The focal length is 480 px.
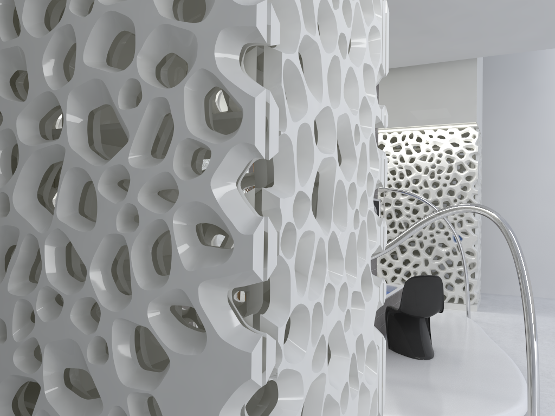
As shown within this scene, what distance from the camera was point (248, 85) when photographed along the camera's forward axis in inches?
43.0

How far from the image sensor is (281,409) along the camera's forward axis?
1.26 metres

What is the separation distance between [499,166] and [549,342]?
477 cm

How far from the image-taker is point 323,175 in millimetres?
1542

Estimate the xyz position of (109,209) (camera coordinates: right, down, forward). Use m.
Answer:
(-0.43, 0.00, 1.23)

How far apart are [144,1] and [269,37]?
33 centimetres

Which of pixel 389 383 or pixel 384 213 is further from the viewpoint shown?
pixel 384 213

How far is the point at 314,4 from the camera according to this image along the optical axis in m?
1.36

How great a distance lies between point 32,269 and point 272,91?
37.3 inches

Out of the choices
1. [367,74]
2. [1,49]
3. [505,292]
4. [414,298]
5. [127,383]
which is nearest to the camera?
[127,383]

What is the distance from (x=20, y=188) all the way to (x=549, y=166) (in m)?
10.3

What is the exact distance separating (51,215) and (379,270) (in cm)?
786

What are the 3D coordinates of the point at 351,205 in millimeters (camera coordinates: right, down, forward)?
(267, -11, 1737)

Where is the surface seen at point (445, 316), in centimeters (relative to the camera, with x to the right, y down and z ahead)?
(242, 155, 690)

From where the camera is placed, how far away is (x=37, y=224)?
137 cm

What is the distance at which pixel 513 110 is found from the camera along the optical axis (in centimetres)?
987

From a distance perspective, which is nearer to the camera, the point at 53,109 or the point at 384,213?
the point at 53,109

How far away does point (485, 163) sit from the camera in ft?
33.1

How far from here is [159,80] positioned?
132cm

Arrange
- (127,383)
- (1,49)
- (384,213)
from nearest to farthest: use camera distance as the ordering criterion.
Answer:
(127,383)
(1,49)
(384,213)

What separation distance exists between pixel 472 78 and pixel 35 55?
7645 mm

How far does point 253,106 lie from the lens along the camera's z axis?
106 centimetres

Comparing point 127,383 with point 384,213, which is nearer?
point 127,383
